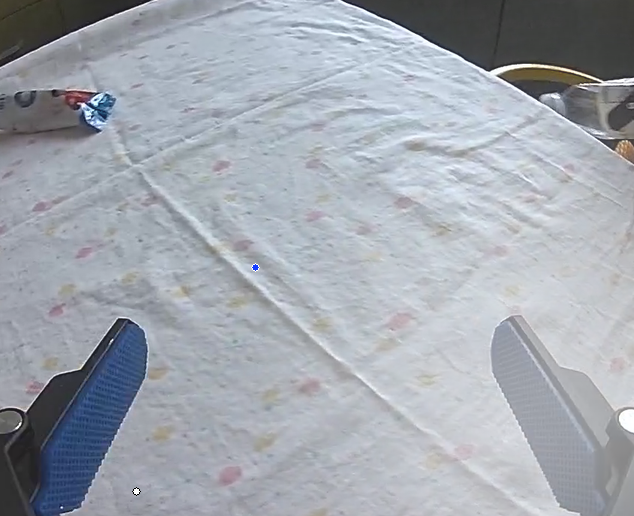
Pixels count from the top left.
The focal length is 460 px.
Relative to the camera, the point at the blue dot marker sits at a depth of 22.3 cm.
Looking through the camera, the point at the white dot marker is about 15.4 cm away.
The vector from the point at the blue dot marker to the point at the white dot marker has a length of 11.9 cm.
